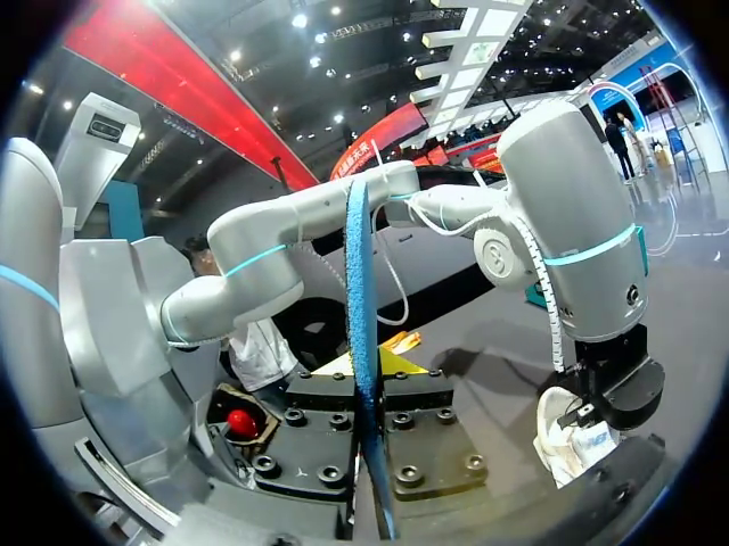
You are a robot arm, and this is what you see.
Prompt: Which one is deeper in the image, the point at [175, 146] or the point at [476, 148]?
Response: point at [476, 148]

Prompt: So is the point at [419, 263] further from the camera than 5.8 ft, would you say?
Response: Yes

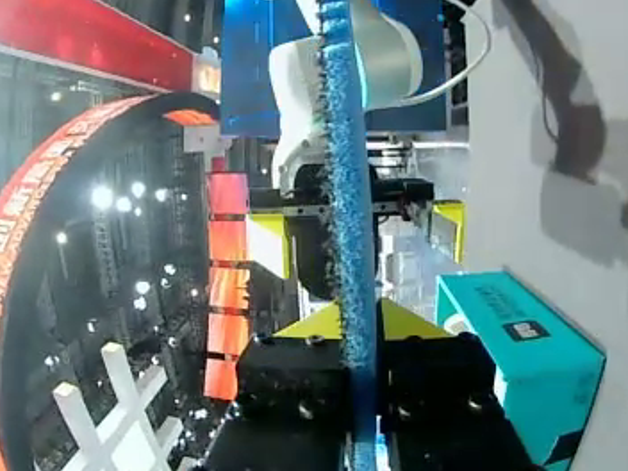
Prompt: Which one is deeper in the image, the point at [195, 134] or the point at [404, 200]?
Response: point at [195, 134]

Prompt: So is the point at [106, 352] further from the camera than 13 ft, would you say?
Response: Yes

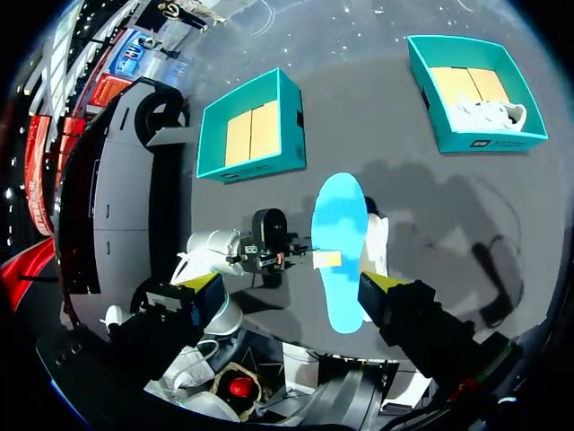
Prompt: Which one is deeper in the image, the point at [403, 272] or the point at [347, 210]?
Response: point at [403, 272]

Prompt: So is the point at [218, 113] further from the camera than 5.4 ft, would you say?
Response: No

